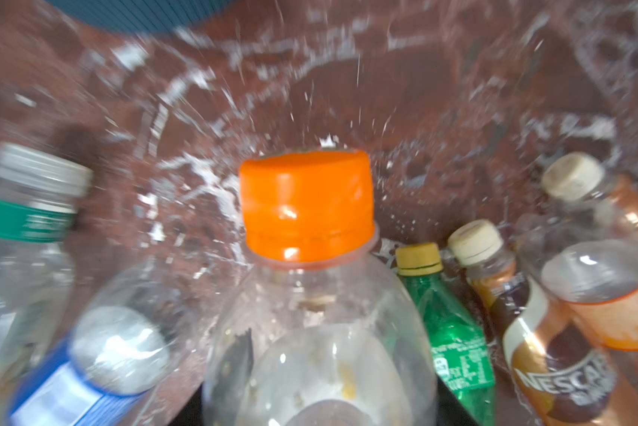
Starting a slow upward pan at the bottom of the picture, which would a viewer see before the other: the green bottle located at [462, 362] or the brown bottle located at [574, 179]? Answer: The green bottle.
Suppose the green bottle located at [462, 362] gets flicked horizontally so it leaves the picture as soon as possible. Does it go right or left? Answer: Right.
If my eyes are on the brown bottle located at [574, 179] and I'm where the camera is, should I glance right or left to spot the green bottle located at [462, 362]? Answer: Left.
Swiping the brown bottle located at [574, 179] toward the gripper: left or right, from the camera's view? Answer: Left.
